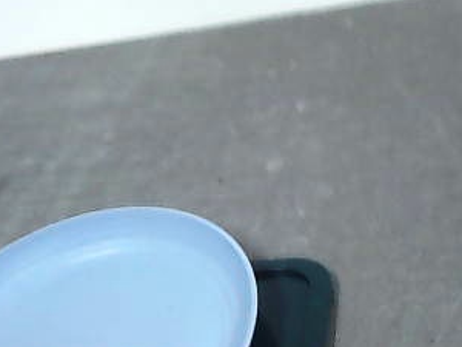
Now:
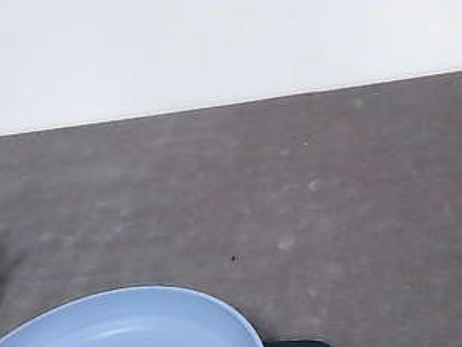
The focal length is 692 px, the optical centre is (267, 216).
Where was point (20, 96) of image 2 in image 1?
out of view
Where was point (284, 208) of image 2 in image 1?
[271, 129]
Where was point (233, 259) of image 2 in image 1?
[219, 181]
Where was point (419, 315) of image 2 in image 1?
[409, 232]
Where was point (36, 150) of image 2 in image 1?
[15, 75]
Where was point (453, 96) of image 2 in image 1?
[446, 12]
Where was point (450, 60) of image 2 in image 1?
out of view
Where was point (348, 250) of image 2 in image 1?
[337, 169]
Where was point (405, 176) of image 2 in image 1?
[396, 94]
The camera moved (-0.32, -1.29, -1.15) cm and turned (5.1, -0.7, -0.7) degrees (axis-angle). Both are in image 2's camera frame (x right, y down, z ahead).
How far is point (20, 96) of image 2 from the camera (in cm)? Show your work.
Match in image 1: out of view, so can't triangulate
Depth: about 78.5 cm
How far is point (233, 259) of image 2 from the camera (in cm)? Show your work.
Match in image 1: (219, 181)
Lens distortion: small
Without the rotation = (219, 181) rotated by (-5.1, 0.7, 0.7) degrees = (228, 242)
Parallax in y = 242 - 259 = -17 px
Pixels from centre = 242 - 216 = 26 px
Depth = (focal length * move down - pixels from centre * move ahead) / parallax = (692 * (-1.29) - 26 * (-1.15)) / (-17) = (-892.68 - (-29.9)) / (-17) = -862.78 / (-17) = 50.8 cm
